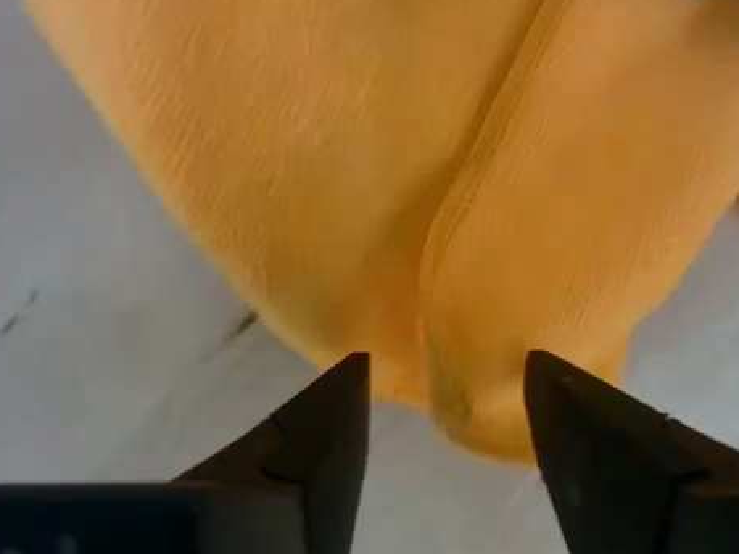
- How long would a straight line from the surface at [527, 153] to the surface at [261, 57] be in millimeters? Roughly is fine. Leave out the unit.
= 63
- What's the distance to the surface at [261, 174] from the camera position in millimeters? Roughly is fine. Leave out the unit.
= 111
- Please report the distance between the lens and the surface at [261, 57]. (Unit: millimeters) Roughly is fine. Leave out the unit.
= 109
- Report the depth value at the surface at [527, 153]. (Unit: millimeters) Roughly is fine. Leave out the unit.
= 121
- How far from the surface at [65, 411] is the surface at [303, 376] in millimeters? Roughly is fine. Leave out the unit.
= 51
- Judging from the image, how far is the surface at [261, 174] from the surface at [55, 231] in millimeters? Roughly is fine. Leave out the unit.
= 45
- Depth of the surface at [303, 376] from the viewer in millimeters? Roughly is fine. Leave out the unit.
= 125
